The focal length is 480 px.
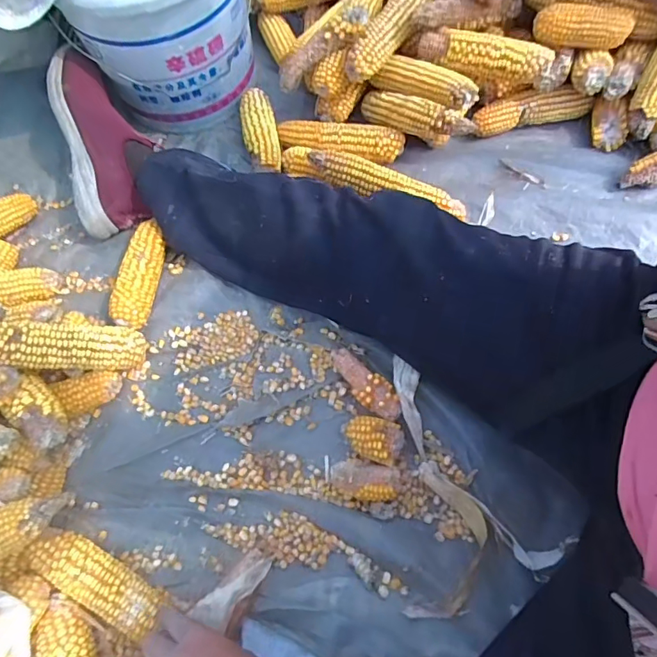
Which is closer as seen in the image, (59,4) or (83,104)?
(59,4)

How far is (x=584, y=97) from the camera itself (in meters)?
0.681

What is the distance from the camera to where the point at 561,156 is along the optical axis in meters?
0.695

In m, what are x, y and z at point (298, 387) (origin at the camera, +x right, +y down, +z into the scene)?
(-0.036, 0.071, 0.579)

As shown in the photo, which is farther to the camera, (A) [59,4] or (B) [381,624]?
(A) [59,4]

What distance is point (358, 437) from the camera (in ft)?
1.727

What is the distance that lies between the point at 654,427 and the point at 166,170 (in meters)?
0.586

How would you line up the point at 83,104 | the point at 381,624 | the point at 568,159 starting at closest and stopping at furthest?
the point at 381,624 < the point at 83,104 < the point at 568,159

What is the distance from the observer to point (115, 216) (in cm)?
65.6

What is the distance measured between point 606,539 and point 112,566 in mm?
472

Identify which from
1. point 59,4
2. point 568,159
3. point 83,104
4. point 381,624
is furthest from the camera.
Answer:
point 568,159

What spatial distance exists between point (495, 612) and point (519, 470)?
143 mm

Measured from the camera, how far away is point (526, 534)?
0.517 meters

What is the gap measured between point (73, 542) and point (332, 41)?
2.192 ft

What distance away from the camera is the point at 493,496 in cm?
52.5

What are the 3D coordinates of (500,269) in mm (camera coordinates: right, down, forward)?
(168, -58, 469)

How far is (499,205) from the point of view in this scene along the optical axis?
2.185ft

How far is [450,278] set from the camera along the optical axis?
0.479 meters

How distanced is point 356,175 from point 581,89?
34.2 centimetres

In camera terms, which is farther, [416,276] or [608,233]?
[608,233]

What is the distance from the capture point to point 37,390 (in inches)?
20.01

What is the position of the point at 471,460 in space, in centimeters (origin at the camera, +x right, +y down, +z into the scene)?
(16.0, 14.7, 53.7)

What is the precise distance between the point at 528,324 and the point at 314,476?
0.283m
